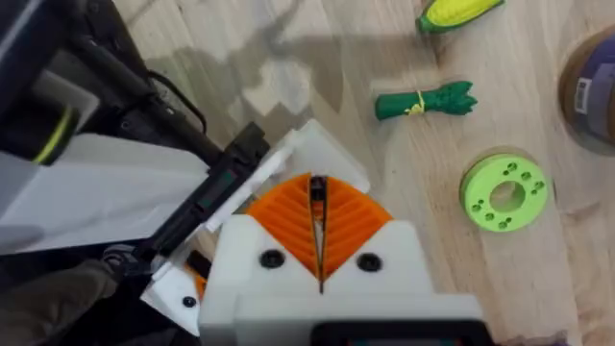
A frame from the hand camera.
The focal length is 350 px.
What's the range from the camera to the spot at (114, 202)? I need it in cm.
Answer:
16.2
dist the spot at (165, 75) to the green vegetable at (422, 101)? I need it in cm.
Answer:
27.0
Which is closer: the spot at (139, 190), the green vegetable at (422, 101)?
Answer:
spot at (139, 190)
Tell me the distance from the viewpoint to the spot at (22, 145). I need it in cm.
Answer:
9.5
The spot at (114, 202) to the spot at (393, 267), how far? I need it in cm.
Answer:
12.8
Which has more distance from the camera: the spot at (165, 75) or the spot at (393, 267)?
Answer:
spot at (165, 75)
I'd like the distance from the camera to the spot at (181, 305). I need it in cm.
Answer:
24.6
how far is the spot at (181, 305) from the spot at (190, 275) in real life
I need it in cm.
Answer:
2.4
